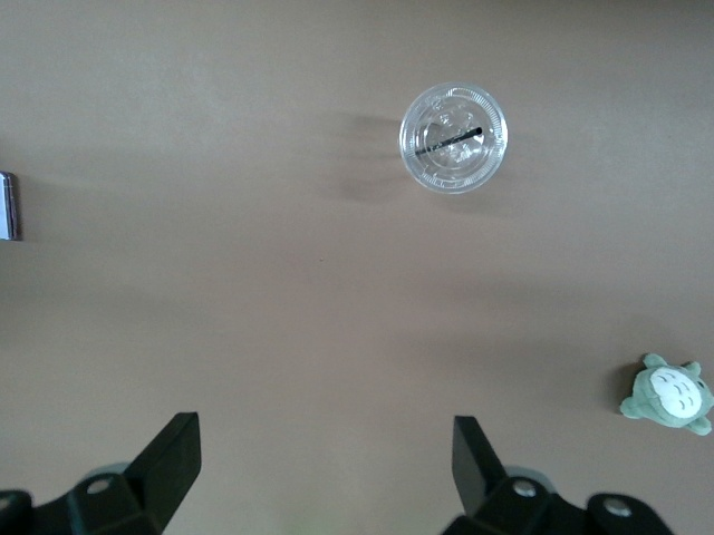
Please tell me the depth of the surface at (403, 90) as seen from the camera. 0.516 metres
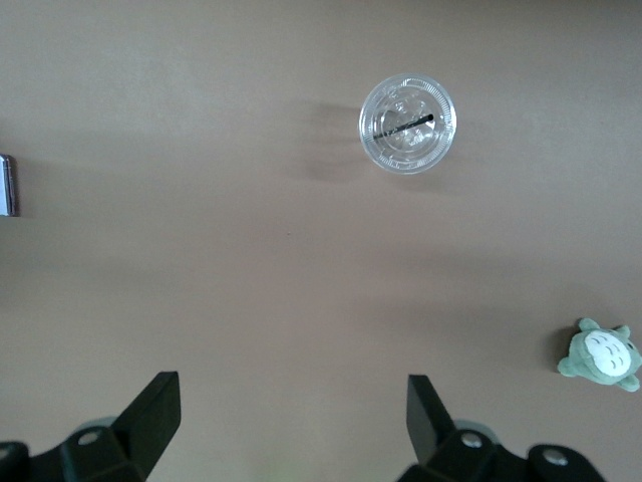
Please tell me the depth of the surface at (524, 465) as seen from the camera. 0.100 metres
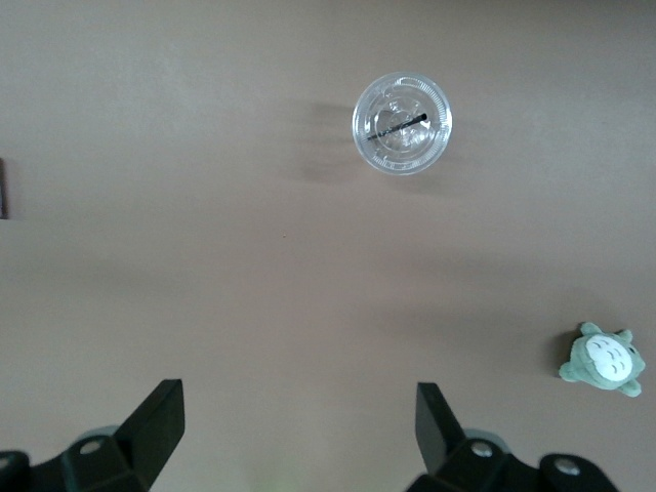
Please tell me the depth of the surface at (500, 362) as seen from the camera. 0.597 metres
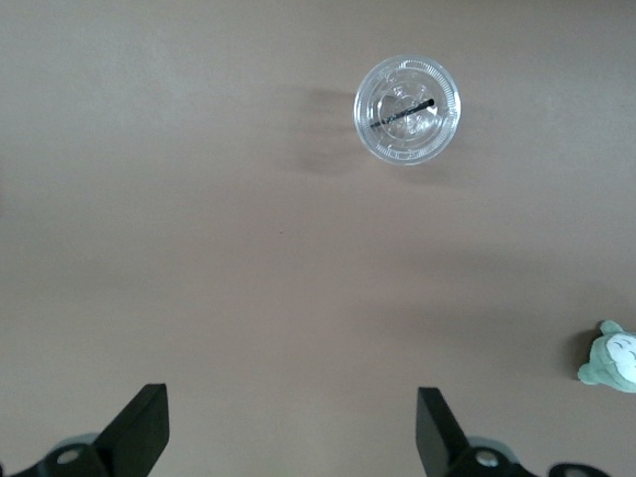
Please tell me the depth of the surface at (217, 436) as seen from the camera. 0.630 metres
